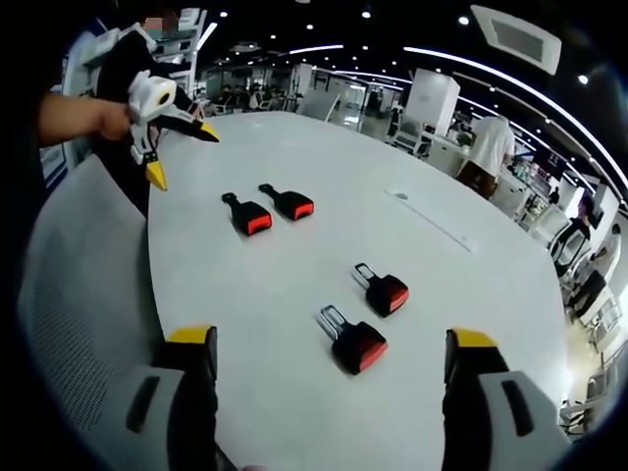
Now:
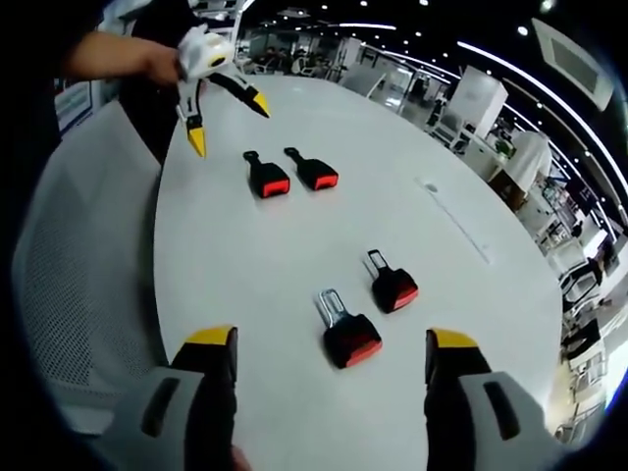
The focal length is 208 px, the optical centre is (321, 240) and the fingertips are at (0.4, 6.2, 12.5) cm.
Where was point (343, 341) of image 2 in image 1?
[353, 348]
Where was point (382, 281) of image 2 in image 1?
[373, 289]
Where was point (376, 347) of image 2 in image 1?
[382, 348]
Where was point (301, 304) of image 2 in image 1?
[304, 324]
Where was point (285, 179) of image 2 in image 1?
[265, 214]
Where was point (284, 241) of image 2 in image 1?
[275, 271]
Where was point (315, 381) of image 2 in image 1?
[331, 389]
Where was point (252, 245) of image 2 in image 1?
[247, 279]
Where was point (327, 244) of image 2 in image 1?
[315, 267]
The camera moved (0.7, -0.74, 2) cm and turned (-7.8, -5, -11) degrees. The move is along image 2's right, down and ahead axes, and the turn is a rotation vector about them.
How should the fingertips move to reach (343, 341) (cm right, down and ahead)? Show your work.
Match in image 1: (353, 348)
Lens distortion: too large to triangulate
Depth by eye ~ 18.2 cm
Right of the camera ~ 2.1 cm
Down from the camera ~ 9.7 cm
Offset = (right, down, depth) - fingertips = (2.1, 9.7, 18.2) - (0.4, 6.2, 12.5) = (1.7, 3.5, 5.7) cm
Between the fingers? no
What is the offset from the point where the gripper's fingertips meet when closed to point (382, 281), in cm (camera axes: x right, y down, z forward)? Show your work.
Match in image 1: (373, 289)
Lens distortion: too large to triangulate
Depth by eye ~ 24.0 cm
Right of the camera ~ 7.3 cm
Down from the camera ~ 4.9 cm
Offset = (right, down, depth) - fingertips = (7.3, 4.9, 24.0) - (0.4, 6.2, 12.5) = (6.9, -1.3, 11.5) cm
Between the fingers? no
